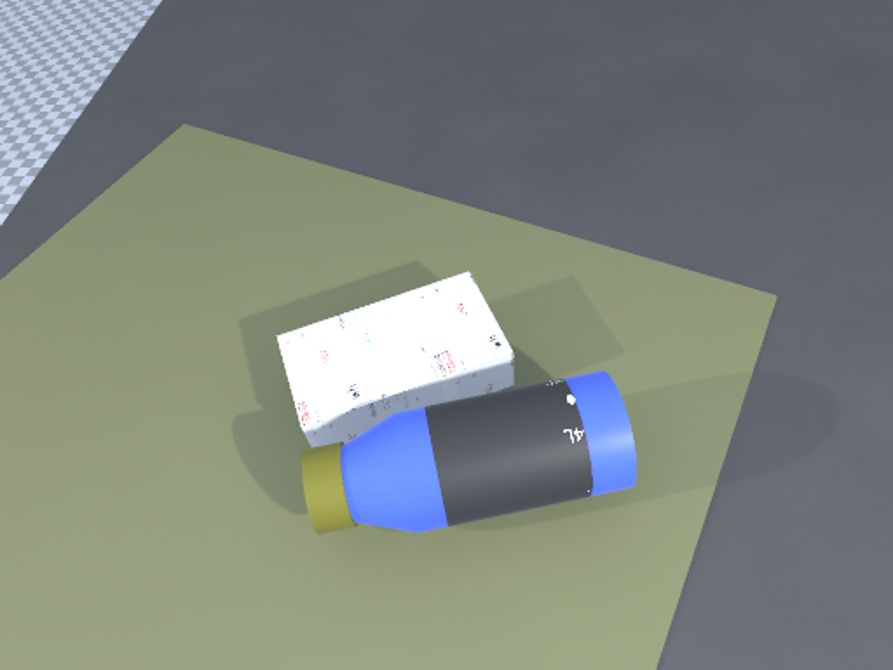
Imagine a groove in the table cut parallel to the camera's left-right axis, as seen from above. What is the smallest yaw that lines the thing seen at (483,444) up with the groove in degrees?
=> 10
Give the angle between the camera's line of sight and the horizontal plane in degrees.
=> 52
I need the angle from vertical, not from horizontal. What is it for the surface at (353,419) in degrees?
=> 1
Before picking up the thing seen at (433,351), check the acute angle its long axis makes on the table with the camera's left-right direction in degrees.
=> 20
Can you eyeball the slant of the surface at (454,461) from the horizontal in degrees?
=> 27
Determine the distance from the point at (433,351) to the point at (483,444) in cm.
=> 6
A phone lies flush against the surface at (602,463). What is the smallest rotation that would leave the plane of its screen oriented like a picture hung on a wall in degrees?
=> 33
